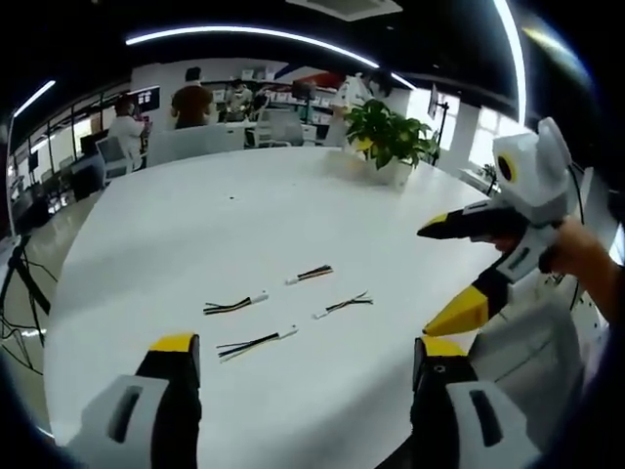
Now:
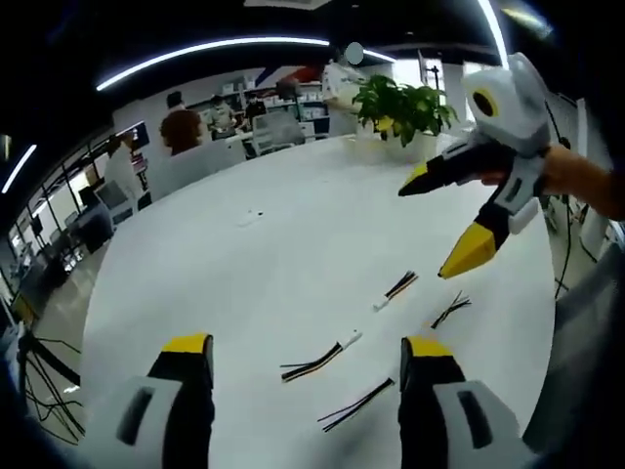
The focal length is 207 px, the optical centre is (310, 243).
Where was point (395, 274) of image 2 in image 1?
[316, 264]
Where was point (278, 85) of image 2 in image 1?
[294, 84]
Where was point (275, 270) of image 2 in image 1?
[227, 240]
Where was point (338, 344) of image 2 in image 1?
[248, 298]
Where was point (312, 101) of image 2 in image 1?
[323, 106]
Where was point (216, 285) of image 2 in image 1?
[181, 242]
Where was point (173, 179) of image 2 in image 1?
[171, 150]
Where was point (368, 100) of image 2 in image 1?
[361, 120]
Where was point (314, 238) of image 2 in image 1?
[265, 225]
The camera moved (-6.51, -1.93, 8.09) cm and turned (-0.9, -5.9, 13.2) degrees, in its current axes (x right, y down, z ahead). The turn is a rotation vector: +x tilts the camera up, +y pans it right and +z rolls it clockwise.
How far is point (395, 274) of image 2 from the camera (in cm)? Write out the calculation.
Same point in image 1: (316, 264)
Lens distortion: too large to triangulate
Depth by eye ≈ 26.5 cm
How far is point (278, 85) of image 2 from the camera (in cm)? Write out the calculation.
Same point in image 1: (294, 84)
Lens distortion: too large to triangulate
Depth by eye ≈ 337.1 cm
